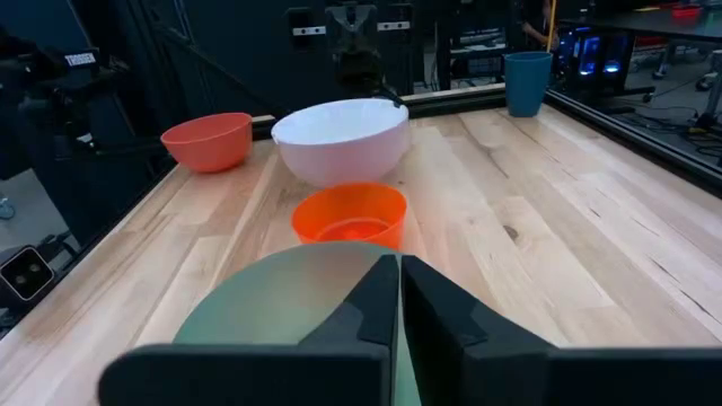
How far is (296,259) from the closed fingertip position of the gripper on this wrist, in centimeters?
18.7

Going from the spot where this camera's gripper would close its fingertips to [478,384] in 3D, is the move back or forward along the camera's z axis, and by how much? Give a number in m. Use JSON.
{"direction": "back", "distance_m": 0.056}

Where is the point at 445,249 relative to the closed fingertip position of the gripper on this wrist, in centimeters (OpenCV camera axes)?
(7.3, 2.6, 26.0)

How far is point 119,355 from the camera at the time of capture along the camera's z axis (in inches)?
11.93

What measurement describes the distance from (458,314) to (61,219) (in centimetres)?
358.4

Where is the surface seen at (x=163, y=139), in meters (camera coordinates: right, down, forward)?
(-0.321, -0.107, 0.583)

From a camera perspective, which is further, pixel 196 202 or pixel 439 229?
pixel 196 202

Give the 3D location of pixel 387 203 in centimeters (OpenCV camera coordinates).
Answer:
(2.9, -0.3, 42.5)

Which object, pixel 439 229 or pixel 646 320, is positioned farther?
pixel 439 229

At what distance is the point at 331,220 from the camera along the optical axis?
1.423 feet

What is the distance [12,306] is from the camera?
35.7 cm

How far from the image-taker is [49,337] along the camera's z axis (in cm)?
33.1

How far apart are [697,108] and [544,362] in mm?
4339

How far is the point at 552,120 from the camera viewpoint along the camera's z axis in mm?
643

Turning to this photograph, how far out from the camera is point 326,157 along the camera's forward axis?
424 mm

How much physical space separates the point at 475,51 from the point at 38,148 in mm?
2676

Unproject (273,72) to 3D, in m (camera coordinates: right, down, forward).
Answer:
(-0.361, -0.539, 1.476)

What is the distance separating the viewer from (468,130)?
0.651 metres

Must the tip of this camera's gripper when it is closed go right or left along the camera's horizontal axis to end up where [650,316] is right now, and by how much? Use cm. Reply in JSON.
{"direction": "right", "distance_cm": 20.4}

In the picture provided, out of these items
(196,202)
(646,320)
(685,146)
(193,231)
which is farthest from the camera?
(685,146)

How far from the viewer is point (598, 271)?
1.038 ft

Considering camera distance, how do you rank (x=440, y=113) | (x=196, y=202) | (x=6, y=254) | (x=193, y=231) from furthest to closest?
(x=440, y=113) > (x=196, y=202) > (x=193, y=231) > (x=6, y=254)

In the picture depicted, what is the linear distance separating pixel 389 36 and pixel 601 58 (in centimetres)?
376.4

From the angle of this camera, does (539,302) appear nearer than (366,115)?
Yes

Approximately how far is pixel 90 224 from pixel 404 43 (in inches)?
88.59

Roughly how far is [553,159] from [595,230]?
17.4 cm

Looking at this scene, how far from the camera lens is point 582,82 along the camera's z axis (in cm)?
354.8
